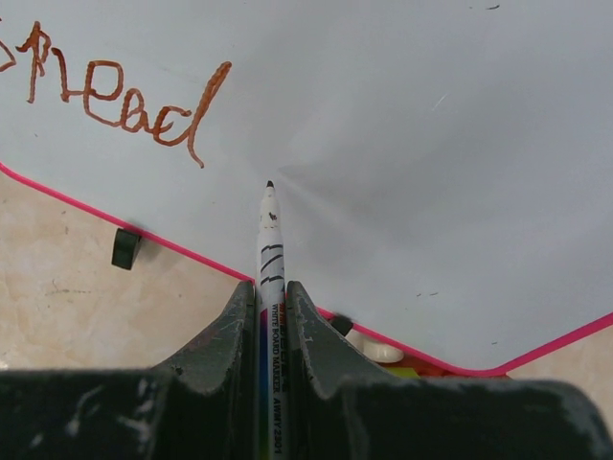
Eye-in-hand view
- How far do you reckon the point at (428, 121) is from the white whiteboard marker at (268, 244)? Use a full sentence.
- The white whiteboard marker at (268, 244) lies at a distance from the point at (428, 121) of about 73 millimetres.
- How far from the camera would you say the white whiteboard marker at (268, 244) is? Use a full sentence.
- The white whiteboard marker at (268, 244) lies at roughly 147 millimetres from the camera.
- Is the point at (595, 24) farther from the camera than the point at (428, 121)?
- no
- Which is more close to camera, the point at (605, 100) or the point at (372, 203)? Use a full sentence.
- Looking at the point at (605, 100) and the point at (372, 203), what sits nearer the lens is the point at (605, 100).
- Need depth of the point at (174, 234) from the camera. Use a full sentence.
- The point at (174, 234) appears at a camera distance of 249 millimetres.
